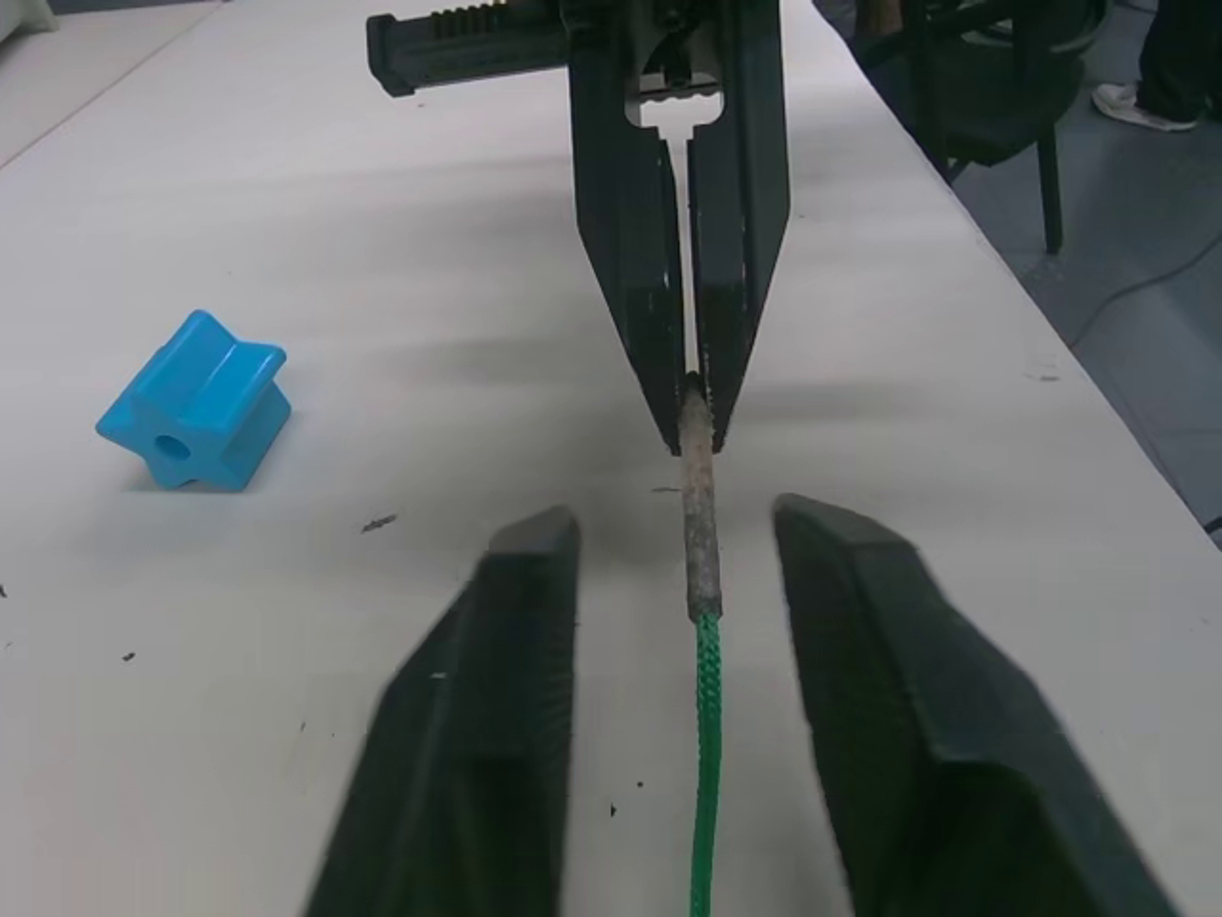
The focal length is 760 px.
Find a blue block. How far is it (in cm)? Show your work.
Pixel: (193, 402)
Opposite edges: (151, 476), (267, 341)
Span in the image = √((267 − 151)² + (476 − 341)²) = 178 px
Real span ≈ 3.9 cm
Distance = focal length × real span ÷ span in the image = 760 × 3.9 ÷ 178 = 16.7 cm
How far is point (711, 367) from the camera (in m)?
0.12
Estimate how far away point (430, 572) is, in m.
0.15
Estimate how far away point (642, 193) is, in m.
0.12
